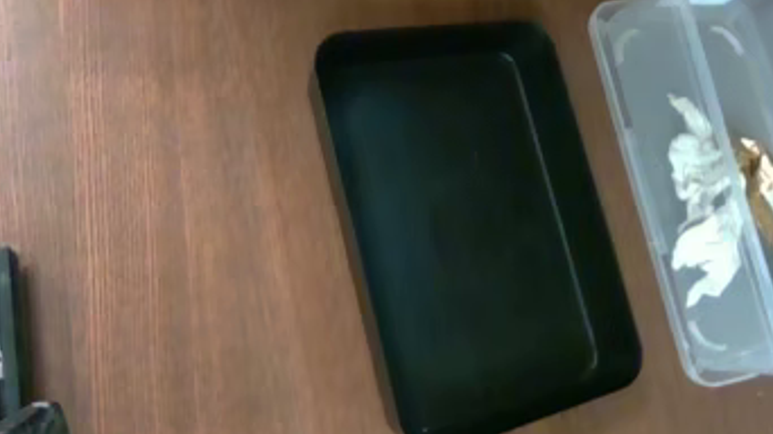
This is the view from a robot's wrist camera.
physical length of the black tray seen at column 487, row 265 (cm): 27.9
